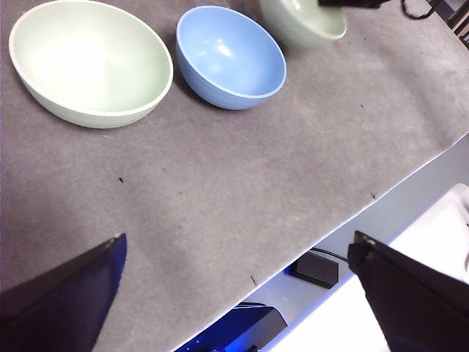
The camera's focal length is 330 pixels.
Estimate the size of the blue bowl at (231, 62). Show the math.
Physical size ≈ 13.1 cm
Edges: (183, 14), (267, 98)
Apparent size = √((267 - 183)² + (98 - 14)²) = 119 px
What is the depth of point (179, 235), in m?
0.313
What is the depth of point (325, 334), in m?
0.387
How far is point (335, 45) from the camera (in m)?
0.591
